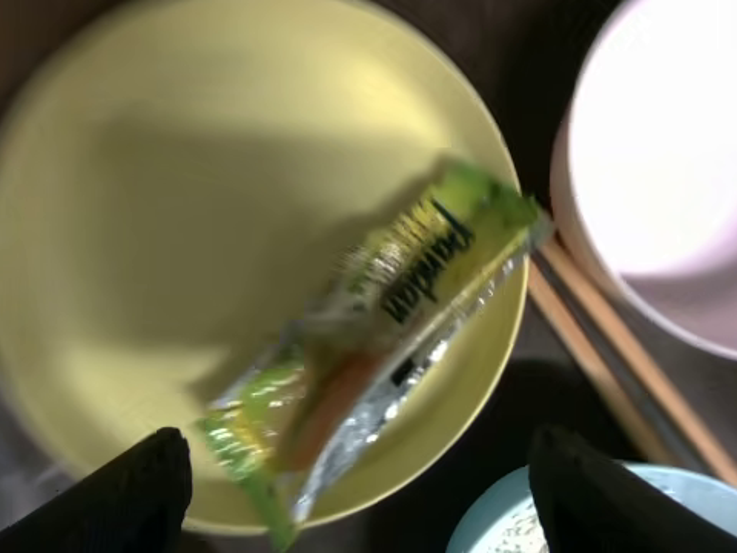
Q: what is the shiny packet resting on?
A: the yellow plate
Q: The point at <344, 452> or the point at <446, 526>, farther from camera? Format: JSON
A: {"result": "point at <446, 526>"}
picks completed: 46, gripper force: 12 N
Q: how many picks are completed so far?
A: 46 picks are completed so far.
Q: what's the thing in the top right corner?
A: a pale pink bowl or cup
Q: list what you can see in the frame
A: A yellow plate, a green and silver packet, a pale pink bowl or cup, wooden sticks like chopsticks, part of a light blue dish, and dark gripper fingers.
